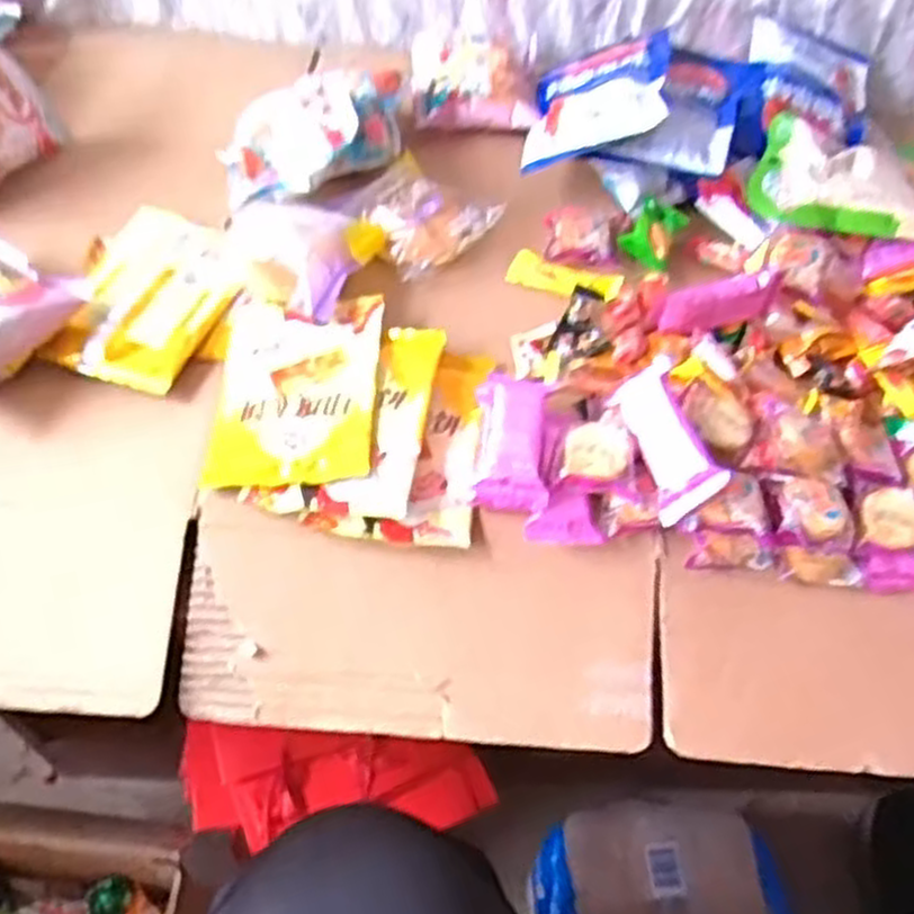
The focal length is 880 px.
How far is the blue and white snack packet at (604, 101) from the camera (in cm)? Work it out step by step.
Edge pixels: (522, 172), (667, 32)
Actual size ≈ 16.7 cm
Size in the image = √((667 - 522)² + (172 - 32)²) = 202 px
Depth = focal length × actual size / size in the image = 880 × 16.7 / 202 = 72.8 cm
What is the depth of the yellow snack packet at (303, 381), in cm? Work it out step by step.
Edge pixels: (272, 305), (272, 488)
Actual size ≈ 12.0 cm
Size in the image = 488 - 305 = 183 px
Depth = focal length × actual size / size in the image = 880 × 12.0 / 183 = 57.7 cm
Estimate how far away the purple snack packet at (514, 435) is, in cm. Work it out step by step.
Edge pixels: (517, 379), (510, 512)
Actual size ≈ 8.3 cm
Size in the image = √((517 - 510)² + (512 - 379)²) = 133 px
Depth = focal length × actual size / size in the image = 880 × 8.3 / 133 = 54.9 cm
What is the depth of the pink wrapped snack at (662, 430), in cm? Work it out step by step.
Edge pixels: (631, 377), (700, 506)
Actual size ≈ 9.0 cm
Size in the image = √((700 - 631)² + (506 - 377)²) = 146 px
Depth = focal length × actual size / size in the image = 880 × 9.0 / 146 = 54.2 cm
